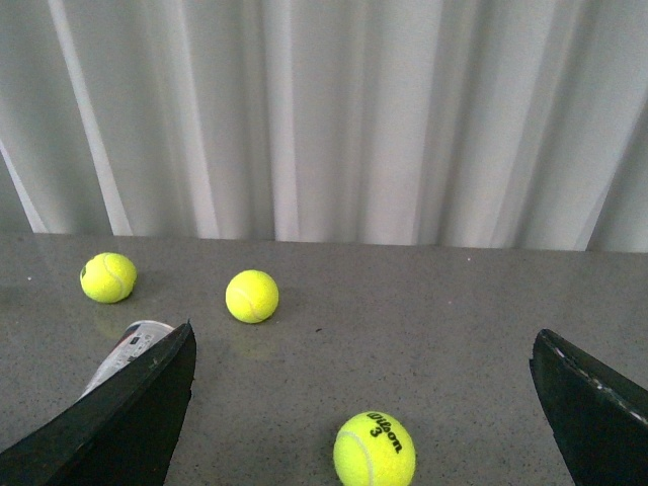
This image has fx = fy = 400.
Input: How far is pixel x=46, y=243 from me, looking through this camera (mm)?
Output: About 675 millimetres.
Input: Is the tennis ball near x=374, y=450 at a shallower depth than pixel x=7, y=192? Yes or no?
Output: Yes.
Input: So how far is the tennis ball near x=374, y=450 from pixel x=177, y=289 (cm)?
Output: About 37.9 centimetres.
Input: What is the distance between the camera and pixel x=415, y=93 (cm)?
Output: About 58.4 centimetres.
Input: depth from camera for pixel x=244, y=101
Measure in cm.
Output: About 61.7 centimetres.
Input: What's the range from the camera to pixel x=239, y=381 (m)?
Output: About 0.440 metres.
